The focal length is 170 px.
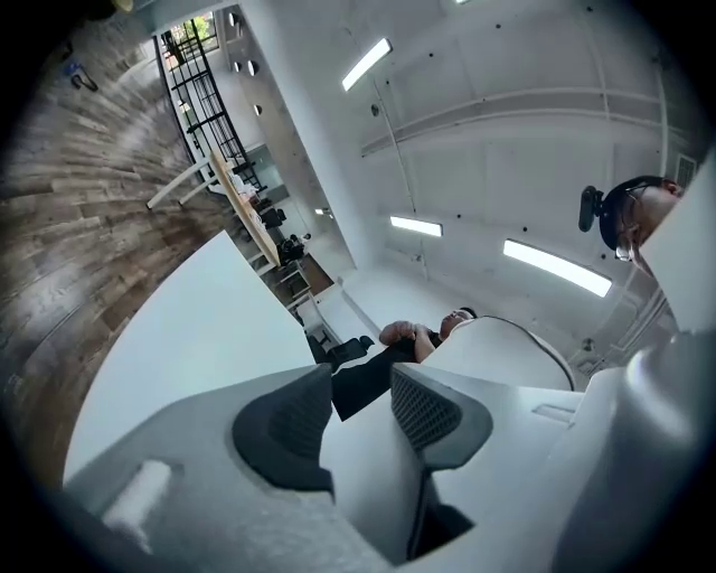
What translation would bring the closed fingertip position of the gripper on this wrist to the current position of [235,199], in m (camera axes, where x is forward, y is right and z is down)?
(0.875, -0.903, -0.657)

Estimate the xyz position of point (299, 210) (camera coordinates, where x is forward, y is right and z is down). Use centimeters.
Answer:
(528.7, -204.3, -245.4)

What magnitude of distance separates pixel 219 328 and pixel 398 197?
3.624 meters

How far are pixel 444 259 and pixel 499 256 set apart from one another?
108.0 cm

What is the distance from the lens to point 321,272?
18.839ft

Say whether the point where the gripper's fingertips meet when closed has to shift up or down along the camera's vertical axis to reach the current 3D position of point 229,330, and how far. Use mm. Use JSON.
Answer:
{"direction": "down", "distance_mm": 31}

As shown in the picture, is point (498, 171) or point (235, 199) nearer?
point (235, 199)

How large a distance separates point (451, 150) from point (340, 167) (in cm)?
230.7

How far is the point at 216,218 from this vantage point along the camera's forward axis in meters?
2.215

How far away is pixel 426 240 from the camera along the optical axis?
126.38 inches

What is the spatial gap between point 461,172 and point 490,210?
66.0 cm

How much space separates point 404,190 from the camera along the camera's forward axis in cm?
295.7

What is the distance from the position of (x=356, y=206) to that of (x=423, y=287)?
2.382 metres

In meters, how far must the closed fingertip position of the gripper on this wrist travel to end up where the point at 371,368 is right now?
0.758

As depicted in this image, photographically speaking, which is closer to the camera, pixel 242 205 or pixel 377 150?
pixel 242 205

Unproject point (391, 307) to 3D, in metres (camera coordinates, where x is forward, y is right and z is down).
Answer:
(3.284, 0.621, 0.475)

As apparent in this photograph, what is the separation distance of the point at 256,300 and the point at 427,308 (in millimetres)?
2955

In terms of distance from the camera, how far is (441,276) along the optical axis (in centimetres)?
312.6

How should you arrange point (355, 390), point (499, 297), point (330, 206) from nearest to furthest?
point (355, 390), point (499, 297), point (330, 206)

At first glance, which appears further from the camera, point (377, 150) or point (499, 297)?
point (377, 150)

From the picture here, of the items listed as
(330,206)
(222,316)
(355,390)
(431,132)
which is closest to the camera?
(222,316)

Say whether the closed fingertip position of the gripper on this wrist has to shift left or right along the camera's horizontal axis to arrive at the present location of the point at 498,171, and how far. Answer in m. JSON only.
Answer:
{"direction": "right", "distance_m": 1.645}

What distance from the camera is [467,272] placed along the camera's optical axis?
8.748ft

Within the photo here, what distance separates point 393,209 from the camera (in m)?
3.564

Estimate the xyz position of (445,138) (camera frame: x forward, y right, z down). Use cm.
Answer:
(165.9, 112.7, -190.1)

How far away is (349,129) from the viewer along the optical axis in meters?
2.892

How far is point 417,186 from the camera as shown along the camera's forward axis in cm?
269.4
